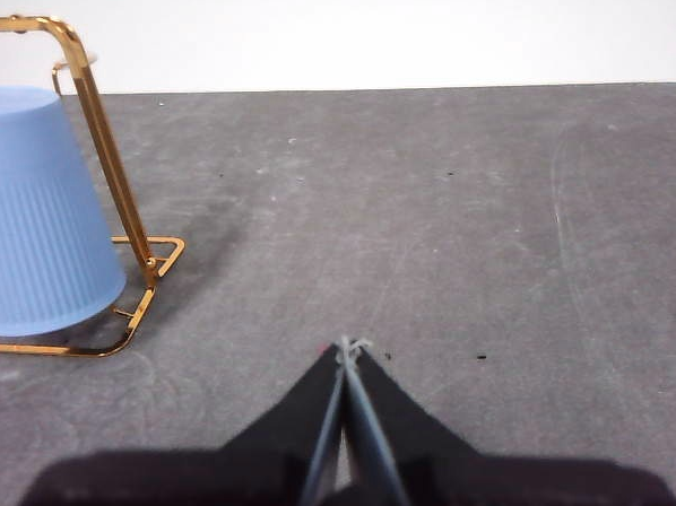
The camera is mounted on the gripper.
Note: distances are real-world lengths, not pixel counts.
What's the length of the vector from the point at <48, 125> to the point at <513, 311>? -> 27.0 cm.
Does the camera see the point at <637, 50> from a shorter distance than the point at <513, 311>? Write 1 for yes and 0 for no. -> 0
What is the depth value of the point at <48, 125>? -> 23.8 cm.
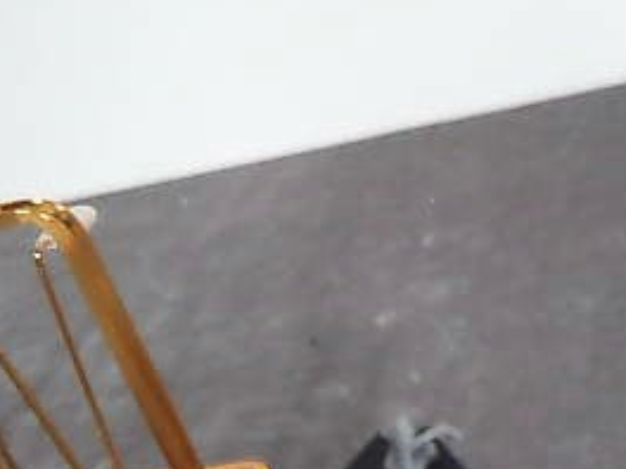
What's the length of the vector from the point at <103, 39> to the point at <48, 219>? -> 49.8 cm.
Does the camera see the point at <508, 275> from a shorter distance than the point at <48, 219>? Write 1 for yes and 0 for no. -> 0
What is the depth value of the point at <437, 455>? -> 12.5 cm.
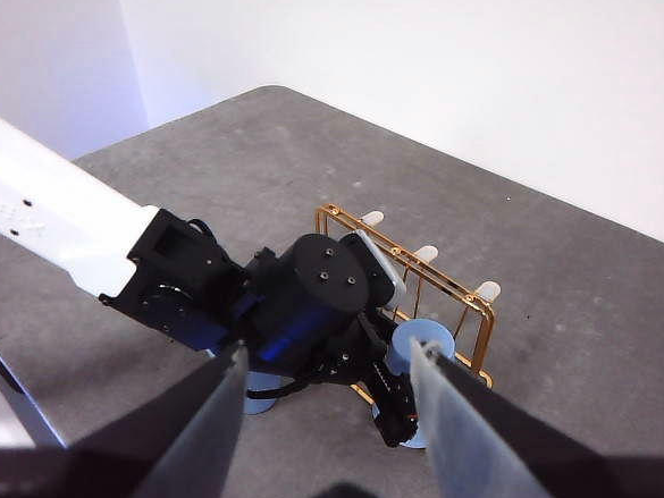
What's the length of the vector from the point at <165, 151> to the point at <228, 352>? -> 90.2 cm.
Does the camera see the point at <581, 43> from a shorter distance than the point at <165, 151>? Write 1 for yes and 0 for no. -> 1
What is the depth value of the point at <649, 170>? -> 75.4 cm.
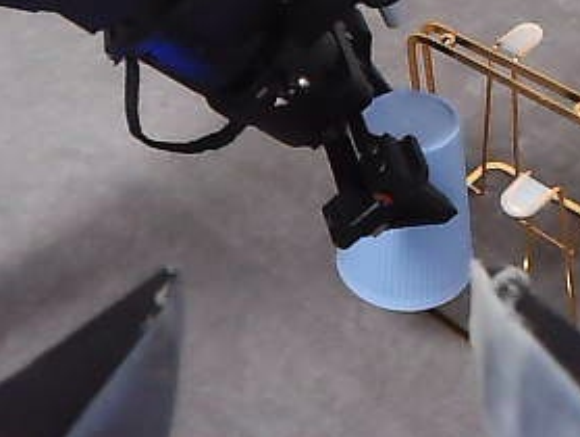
What's the length of the vector from the point at <281, 284> to the point at <215, 381>? -> 7.8 cm.
Does the camera see the point at <281, 284> from a shorter distance than the point at <398, 78>? Write 1 for yes and 0 for no. -> 1
What is the depth value of the point at <396, 323>? -> 59.3 cm.
